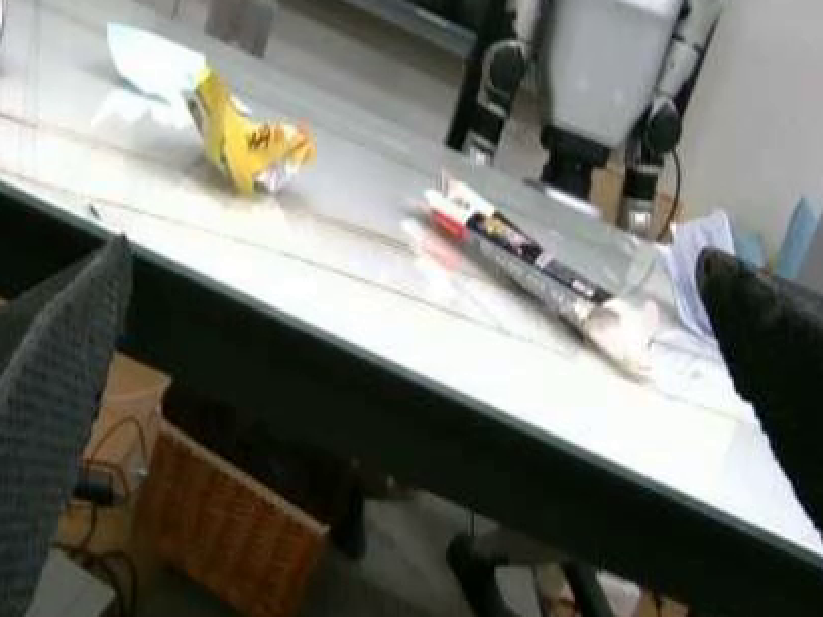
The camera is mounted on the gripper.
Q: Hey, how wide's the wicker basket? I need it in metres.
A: 0.177
